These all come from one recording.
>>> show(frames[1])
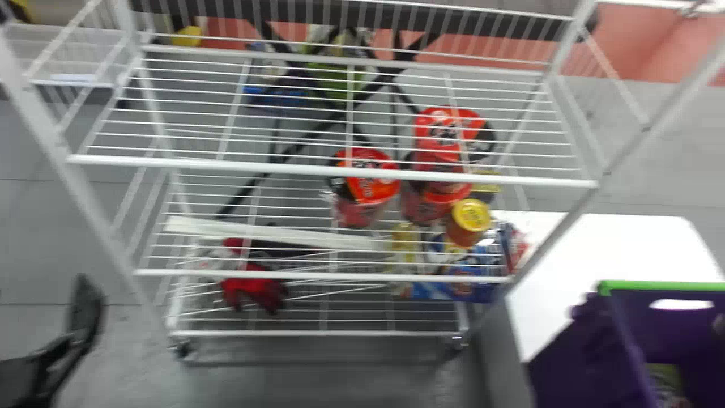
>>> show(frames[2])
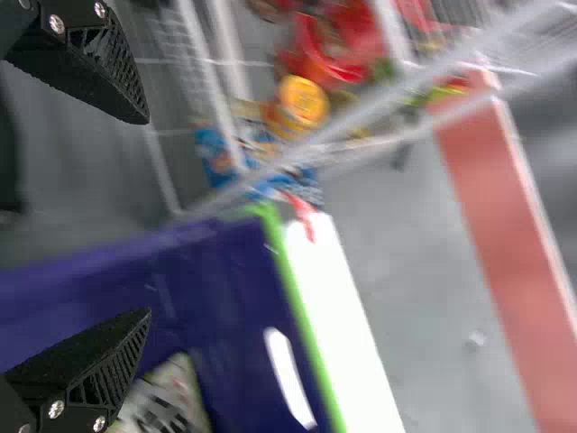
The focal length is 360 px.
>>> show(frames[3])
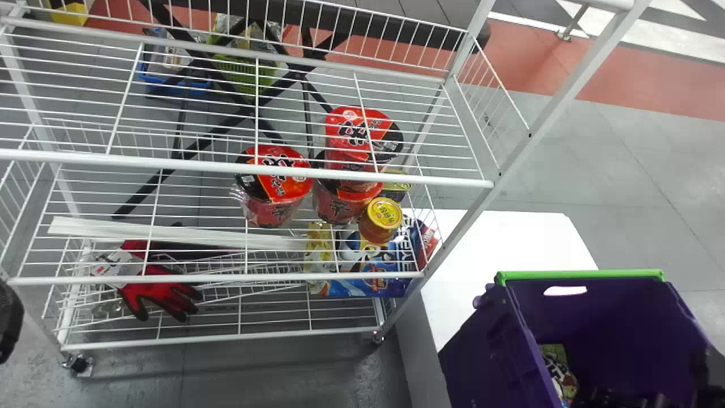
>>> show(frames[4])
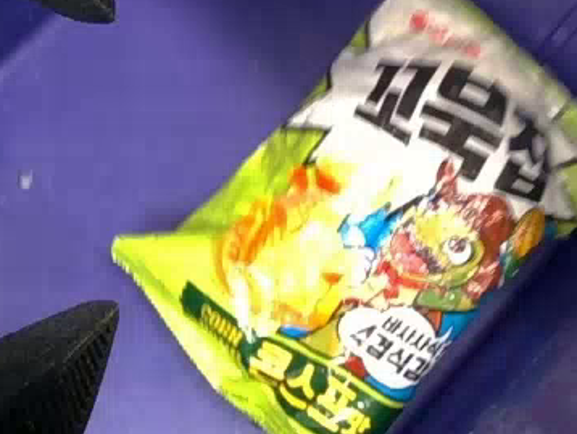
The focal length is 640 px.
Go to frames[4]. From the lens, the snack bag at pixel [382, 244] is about 298 mm away.
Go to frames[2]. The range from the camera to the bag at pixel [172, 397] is 509 mm.
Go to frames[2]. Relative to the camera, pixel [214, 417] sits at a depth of 533 mm.
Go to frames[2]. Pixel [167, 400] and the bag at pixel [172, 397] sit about 9 mm from each other.
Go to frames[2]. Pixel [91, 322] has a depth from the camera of 500 mm.
